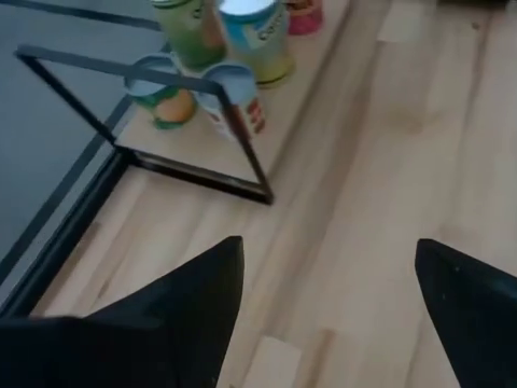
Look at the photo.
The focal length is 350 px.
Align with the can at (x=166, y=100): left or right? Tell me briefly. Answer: Left, judging by the image.
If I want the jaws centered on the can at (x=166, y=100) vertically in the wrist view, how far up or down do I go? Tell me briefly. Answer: 2.5 cm up.
